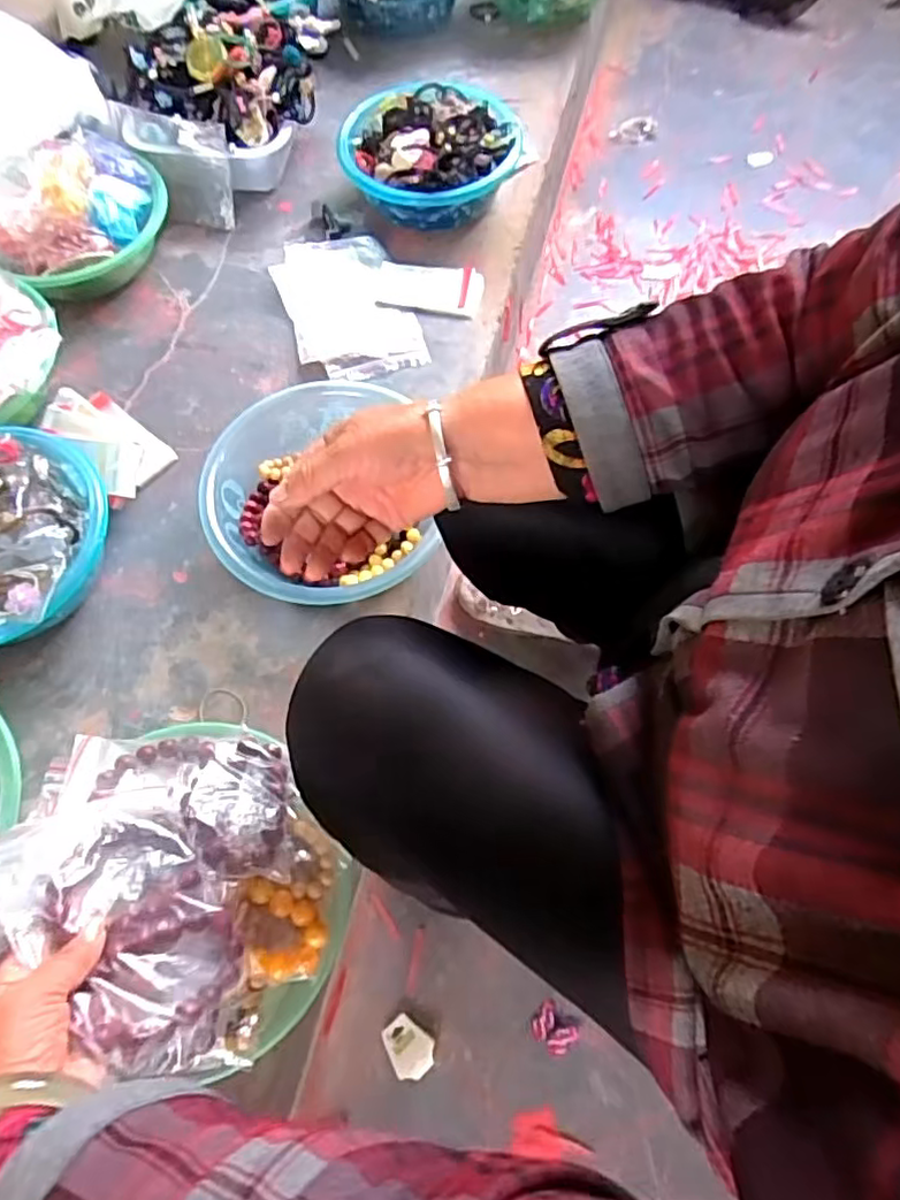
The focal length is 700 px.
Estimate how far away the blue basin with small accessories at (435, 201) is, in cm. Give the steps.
Endpoints: (336, 150), (525, 150)
Real size ≈ 24.2 cm
Size in the image = 525 − 336 = 189 px
Distance = focal length × real size ÷ size in the image = 700 × 24.2 ÷ 189 = 89.6 cm
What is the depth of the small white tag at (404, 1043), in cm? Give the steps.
Endpoints: (406, 1012), (406, 1082)
Real size ≈ 6.9 cm
Size in the image = 1082 − 1012 = 70 px
Distance = focal length × real size ÷ size in the image = 700 × 6.9 ÷ 70 = 69.0 cm
